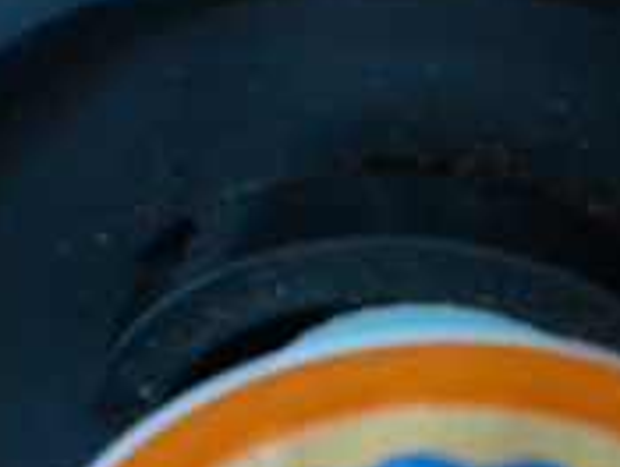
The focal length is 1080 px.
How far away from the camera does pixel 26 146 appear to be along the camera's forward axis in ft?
0.291

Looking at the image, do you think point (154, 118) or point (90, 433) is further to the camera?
point (90, 433)

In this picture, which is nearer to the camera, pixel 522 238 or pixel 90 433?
pixel 522 238

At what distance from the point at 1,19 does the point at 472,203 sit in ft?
0.120

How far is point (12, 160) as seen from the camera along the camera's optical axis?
0.294 ft

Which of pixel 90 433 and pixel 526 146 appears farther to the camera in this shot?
pixel 90 433

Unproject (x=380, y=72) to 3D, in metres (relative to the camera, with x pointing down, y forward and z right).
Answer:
(-0.012, 0.081, 0.005)

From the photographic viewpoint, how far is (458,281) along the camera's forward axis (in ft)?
0.268

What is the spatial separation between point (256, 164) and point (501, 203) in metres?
0.020

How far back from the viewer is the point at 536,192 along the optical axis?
0.280ft

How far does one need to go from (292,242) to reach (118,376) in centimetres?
2.1

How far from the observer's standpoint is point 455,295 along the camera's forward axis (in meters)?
0.082

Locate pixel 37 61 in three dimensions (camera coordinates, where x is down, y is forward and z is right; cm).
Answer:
(-1.2, 8.0, -2.0)

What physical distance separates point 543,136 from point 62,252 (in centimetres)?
4.3

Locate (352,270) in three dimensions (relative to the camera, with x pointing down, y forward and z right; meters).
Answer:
(0.003, 0.083, 0.003)

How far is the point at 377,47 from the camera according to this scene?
0.080 meters

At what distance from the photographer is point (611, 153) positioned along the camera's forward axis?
83 mm

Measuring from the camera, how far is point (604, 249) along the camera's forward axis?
0.084 metres

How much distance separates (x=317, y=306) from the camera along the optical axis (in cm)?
8.5

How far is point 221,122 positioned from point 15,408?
0.136ft
